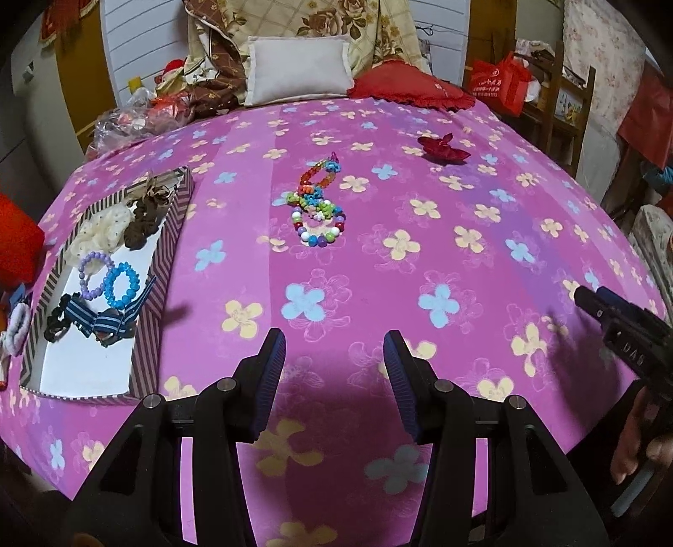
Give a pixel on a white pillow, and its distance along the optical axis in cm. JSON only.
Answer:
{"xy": [299, 70], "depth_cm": 72.3}

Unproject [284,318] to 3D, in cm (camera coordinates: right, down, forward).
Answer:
(-3.9, 3.5, 20.4)

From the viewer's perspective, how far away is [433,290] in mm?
217

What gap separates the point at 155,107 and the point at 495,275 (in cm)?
111.4

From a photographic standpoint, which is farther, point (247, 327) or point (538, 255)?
point (538, 255)

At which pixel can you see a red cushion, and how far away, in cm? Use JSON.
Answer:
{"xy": [414, 91], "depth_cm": 61.2}

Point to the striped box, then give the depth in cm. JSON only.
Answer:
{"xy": [166, 257], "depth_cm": 22.9}

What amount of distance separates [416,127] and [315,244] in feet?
1.38

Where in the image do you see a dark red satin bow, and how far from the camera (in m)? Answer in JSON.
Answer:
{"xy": [444, 145], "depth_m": 0.378}

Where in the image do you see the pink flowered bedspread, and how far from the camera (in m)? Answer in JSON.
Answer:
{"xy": [421, 236], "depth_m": 0.260}

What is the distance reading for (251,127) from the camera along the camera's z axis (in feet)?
1.64

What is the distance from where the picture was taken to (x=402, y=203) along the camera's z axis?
297 mm

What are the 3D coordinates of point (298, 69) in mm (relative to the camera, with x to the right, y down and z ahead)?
(-127, -752, 722)

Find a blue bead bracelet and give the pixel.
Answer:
(122, 284)

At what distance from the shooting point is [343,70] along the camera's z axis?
2.513 feet

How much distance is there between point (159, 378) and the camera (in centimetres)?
16.7

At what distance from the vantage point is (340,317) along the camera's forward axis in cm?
20.3

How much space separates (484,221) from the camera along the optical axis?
0.28 m

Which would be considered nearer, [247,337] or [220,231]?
[247,337]

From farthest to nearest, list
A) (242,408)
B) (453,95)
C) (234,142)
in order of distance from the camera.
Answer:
(453,95), (234,142), (242,408)

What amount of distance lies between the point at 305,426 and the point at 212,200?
0.30 metres

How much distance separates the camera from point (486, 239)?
25.8 cm

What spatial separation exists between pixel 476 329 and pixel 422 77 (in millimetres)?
840
